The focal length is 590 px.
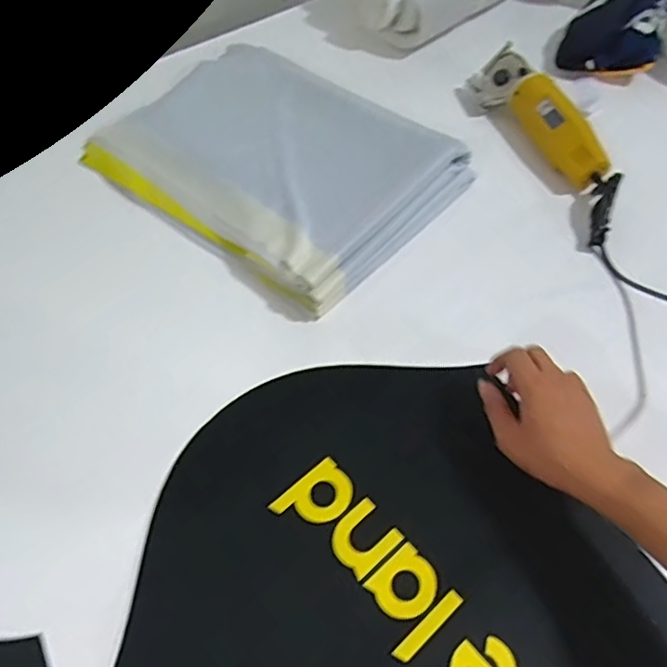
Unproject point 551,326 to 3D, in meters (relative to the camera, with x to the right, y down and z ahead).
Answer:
(0.235, -0.008, 0.640)

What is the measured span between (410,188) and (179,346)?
321 millimetres

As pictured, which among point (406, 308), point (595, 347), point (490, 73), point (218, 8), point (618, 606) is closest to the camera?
point (618, 606)

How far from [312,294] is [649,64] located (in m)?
0.65

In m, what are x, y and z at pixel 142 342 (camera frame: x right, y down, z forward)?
(-0.216, 0.010, 0.672)

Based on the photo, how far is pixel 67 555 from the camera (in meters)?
0.53

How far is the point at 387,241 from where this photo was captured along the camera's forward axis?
676mm

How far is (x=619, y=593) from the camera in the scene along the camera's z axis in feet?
1.61

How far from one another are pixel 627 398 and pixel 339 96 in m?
0.51

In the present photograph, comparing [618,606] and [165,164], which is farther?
[165,164]

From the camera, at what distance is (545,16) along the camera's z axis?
38.69 inches

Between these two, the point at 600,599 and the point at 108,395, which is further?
the point at 108,395

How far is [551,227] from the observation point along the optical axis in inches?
28.91

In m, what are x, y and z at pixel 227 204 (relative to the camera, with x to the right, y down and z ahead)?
(-0.126, -0.153, 0.706)

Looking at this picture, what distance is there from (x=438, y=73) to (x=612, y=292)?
17.53 inches

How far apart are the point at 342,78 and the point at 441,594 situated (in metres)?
0.80

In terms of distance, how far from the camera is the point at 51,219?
0.77 metres

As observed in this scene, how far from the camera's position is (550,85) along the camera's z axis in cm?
79.5

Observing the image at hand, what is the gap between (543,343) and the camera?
642mm

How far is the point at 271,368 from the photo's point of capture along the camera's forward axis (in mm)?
649

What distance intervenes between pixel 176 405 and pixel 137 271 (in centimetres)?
18.3

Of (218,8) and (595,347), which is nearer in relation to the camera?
(595,347)

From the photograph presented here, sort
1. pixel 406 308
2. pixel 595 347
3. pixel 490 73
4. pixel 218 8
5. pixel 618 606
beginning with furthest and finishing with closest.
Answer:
pixel 218 8 > pixel 490 73 > pixel 406 308 > pixel 595 347 > pixel 618 606
